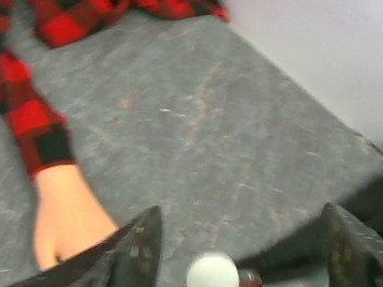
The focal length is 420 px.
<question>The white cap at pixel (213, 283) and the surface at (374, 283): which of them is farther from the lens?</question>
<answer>The white cap at pixel (213, 283) is the more distant one.</answer>
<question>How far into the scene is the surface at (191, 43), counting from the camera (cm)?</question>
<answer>70.6 centimetres or so.</answer>
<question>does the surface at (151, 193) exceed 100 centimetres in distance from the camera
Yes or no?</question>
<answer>no</answer>
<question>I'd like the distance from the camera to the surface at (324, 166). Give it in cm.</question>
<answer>Around 64.0 centimetres.</answer>
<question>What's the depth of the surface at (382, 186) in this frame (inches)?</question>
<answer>About 5.3 inches from the camera.</answer>
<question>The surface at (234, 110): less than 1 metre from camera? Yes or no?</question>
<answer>yes</answer>
